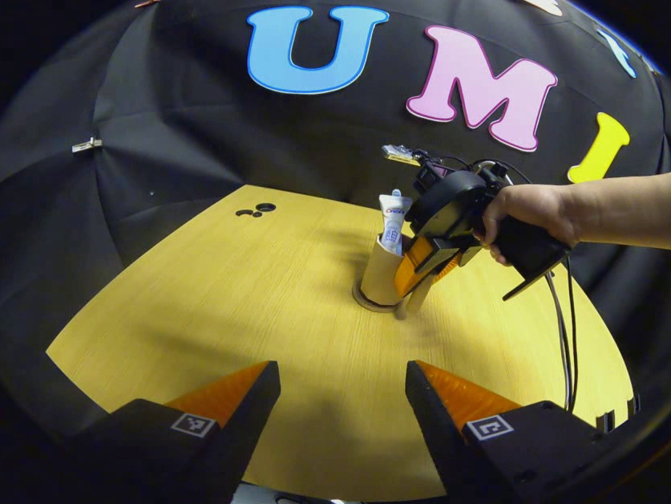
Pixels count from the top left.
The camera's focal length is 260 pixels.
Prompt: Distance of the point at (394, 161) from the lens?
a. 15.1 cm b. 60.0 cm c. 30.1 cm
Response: b.

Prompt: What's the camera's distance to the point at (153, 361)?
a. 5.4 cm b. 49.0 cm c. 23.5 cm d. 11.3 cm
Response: c.

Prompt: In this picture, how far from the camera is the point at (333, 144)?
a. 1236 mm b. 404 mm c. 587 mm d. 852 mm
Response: c.

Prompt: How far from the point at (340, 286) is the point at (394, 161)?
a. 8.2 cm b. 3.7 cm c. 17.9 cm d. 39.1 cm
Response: d.

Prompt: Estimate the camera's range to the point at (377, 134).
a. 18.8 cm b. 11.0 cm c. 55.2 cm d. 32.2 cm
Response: c.

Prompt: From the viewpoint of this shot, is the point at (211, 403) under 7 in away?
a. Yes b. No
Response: a.

